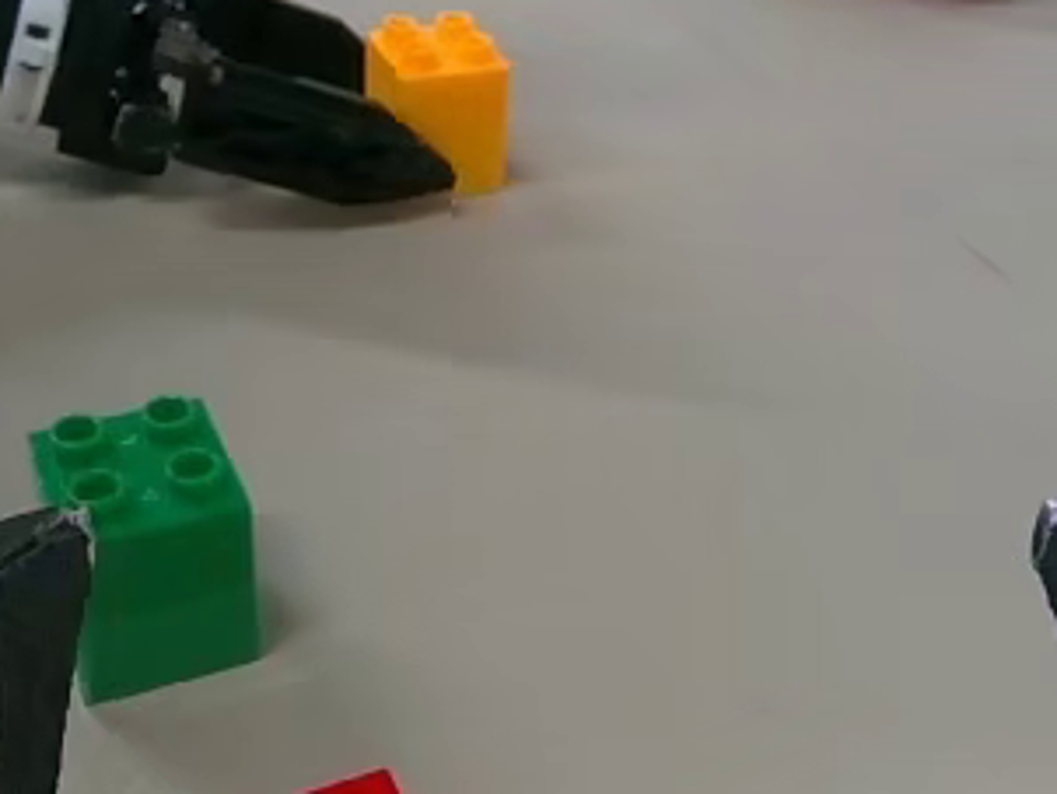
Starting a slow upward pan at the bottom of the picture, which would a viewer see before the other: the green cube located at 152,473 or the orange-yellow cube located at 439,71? the green cube
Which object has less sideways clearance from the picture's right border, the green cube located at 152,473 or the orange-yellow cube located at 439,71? the orange-yellow cube
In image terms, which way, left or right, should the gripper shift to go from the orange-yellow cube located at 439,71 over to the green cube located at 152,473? left
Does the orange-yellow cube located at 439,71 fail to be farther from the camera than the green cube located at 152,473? no
